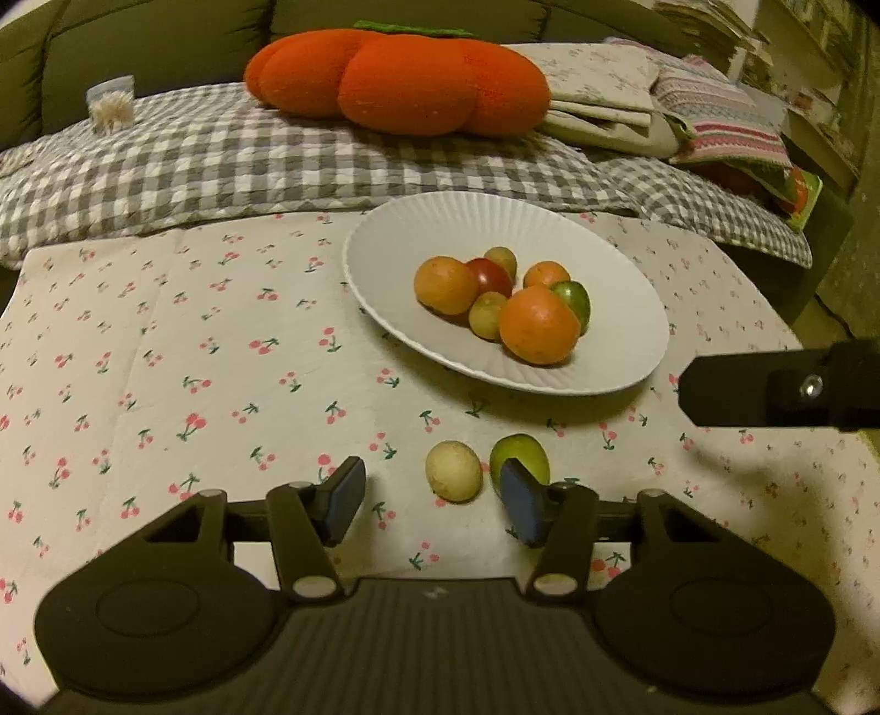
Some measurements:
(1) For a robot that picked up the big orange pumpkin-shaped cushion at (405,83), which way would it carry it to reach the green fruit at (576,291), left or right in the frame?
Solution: right
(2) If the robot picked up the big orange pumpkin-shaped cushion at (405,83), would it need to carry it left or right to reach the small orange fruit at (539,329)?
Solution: right
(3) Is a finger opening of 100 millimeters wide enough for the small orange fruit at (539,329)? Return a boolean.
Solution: True
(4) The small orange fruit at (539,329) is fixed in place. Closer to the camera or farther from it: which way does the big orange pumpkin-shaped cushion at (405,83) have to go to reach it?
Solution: closer
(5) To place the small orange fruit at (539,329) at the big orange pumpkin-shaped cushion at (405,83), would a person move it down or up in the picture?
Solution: up
